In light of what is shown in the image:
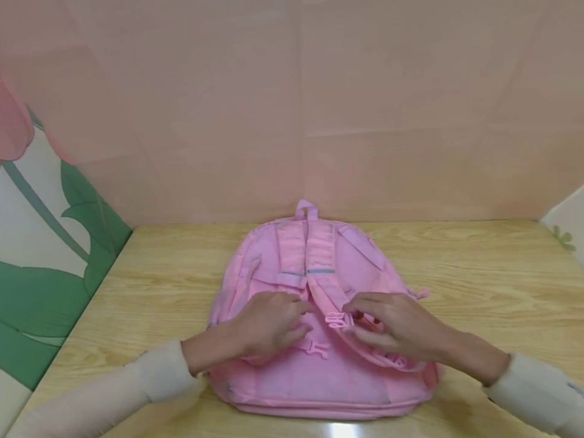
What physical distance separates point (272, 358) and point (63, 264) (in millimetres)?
1672

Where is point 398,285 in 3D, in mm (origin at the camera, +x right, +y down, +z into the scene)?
(195, 139, 585)

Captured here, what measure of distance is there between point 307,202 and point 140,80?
43.5cm

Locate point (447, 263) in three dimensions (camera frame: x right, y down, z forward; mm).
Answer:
(311, 102, 654)

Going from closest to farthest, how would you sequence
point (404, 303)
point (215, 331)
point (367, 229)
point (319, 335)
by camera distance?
point (215, 331)
point (404, 303)
point (319, 335)
point (367, 229)

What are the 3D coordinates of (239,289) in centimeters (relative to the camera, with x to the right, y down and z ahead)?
(-10.4, 15.5, 56.1)

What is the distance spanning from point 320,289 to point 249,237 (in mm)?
223

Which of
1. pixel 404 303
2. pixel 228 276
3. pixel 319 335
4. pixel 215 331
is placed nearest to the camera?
pixel 215 331

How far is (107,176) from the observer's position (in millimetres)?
618

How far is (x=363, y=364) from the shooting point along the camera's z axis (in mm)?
458

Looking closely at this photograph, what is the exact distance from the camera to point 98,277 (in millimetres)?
629

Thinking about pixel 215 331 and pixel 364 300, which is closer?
pixel 215 331

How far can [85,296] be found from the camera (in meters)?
0.588

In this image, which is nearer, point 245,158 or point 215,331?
point 215,331

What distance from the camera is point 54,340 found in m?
0.497

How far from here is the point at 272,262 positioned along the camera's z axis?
61.1 cm

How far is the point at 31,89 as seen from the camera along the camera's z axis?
44.4 cm

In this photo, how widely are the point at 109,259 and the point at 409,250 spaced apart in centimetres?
72.6

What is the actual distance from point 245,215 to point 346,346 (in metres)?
0.412

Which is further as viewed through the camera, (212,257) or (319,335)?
(212,257)

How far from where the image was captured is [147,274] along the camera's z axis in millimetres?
641

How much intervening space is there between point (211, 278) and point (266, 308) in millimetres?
287

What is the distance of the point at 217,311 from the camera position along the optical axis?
0.527m
